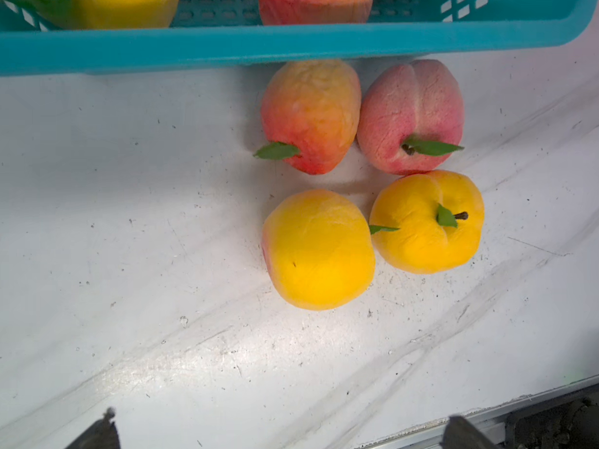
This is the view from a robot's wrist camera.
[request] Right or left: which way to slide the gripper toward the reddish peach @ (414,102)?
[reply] right
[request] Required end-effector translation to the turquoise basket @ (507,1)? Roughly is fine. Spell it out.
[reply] right by seventeen centimetres, up by thirteen centimetres, forward by twenty-one centimetres
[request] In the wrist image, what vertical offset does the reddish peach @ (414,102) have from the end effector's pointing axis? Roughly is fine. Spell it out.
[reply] up by seven centimetres
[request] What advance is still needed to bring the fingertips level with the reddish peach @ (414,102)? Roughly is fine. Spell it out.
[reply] sixteen centimetres
